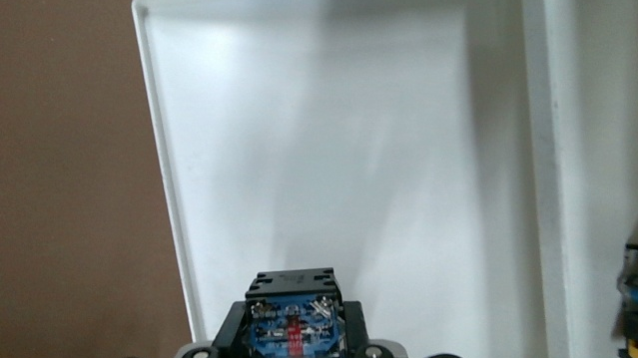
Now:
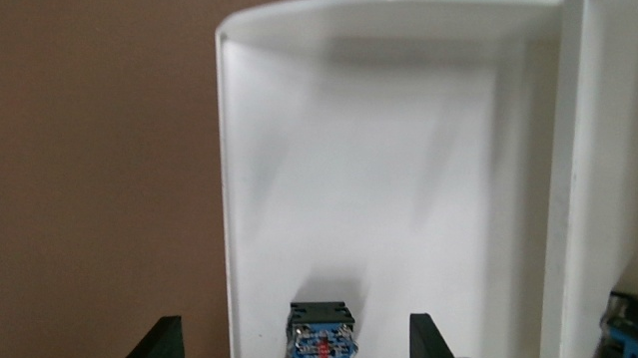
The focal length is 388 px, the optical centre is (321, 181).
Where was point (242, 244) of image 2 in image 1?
[197, 239]
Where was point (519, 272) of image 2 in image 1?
[524, 240]
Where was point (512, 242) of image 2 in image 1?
[510, 206]
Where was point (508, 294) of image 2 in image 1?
[514, 267]
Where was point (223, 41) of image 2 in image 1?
[144, 16]
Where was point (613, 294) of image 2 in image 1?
[629, 248]
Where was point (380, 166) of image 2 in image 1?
[343, 134]
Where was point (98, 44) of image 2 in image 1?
[57, 54]
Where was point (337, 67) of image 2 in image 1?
[278, 28]
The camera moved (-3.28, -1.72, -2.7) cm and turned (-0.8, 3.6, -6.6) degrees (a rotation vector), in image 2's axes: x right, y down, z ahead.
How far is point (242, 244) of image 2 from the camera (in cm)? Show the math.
Match in image 1: (197, 239)
Lens distortion: small
Corrected for the turn = (197, 239) rotated by (0.8, -3.6, 6.6) degrees = (164, 218)
Disparity in x = 164 - 242 = -78 px
Pixels from centre = 164 - 321 = -157 px
Depth = (focal length * move right - pixels from centre * move ahead) / disparity = (388 * (-3.28) - (-157) * (-2.7)) / (-78) = (-1272.64 - 423.9) / (-78) = -1696.54 / (-78) = 21.8 cm
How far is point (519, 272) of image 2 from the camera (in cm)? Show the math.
Match in image 1: (524, 240)
Lens distortion: small
Corrected for the turn = (524, 240) rotated by (0.8, -3.6, 6.6) degrees = (486, 254)
Disparity in x = 486 - 519 = -33 px
Pixels from centre = 486 - 321 = 165 px
Depth = (focal length * move right - pixels from centre * move ahead) / disparity = (388 * (-3.28) - 165 * (-2.7)) / (-33) = (-1272.64 - (-445.5)) / (-33) = -827.14 / (-33) = 25.1 cm
